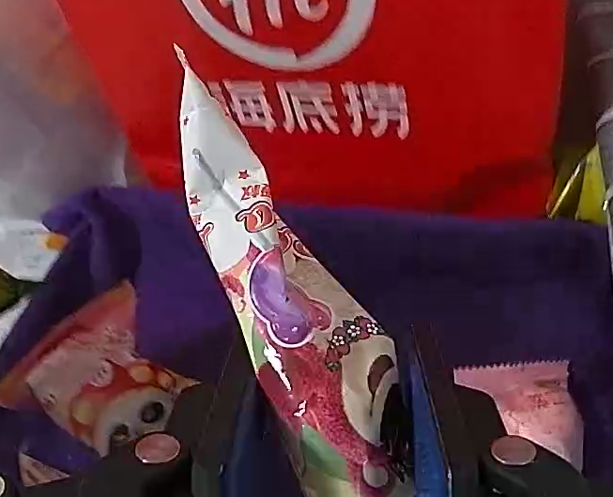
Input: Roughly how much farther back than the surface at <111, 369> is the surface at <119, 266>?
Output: 3.8 in
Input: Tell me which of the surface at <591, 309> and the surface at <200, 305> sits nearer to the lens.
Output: the surface at <591, 309>
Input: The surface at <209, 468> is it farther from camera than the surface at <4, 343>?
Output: no
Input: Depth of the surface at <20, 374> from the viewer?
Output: 8.7 in
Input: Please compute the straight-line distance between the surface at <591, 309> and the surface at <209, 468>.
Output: 8.2 in
